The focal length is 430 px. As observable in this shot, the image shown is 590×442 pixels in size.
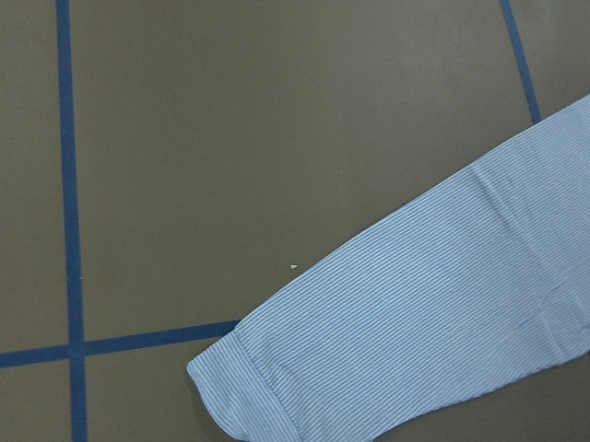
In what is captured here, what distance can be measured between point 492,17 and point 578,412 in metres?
0.290

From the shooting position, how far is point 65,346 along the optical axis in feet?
0.800

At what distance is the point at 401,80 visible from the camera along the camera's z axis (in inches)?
11.92

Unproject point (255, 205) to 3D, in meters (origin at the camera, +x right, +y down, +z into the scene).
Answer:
(-0.025, -0.011, 0.273)

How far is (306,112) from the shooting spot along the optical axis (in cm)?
28.8

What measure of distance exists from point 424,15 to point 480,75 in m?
0.060

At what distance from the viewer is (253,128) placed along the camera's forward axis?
0.920ft

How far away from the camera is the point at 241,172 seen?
27.5cm

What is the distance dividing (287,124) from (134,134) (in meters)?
0.097

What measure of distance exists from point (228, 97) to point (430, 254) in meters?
0.169

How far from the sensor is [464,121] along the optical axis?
306 millimetres

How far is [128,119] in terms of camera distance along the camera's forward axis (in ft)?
0.880

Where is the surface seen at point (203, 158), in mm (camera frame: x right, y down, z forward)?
(-58, -41, 272)

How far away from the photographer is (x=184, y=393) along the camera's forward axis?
25.0cm

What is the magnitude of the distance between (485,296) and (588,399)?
0.103 meters

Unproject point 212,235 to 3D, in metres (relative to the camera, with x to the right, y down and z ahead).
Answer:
(-0.051, 0.007, 0.266)

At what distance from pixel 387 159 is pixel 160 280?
0.547ft

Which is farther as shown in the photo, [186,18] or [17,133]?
[186,18]

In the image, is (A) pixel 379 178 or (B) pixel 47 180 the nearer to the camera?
(B) pixel 47 180

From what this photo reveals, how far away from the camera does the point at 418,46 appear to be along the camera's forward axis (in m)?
0.309
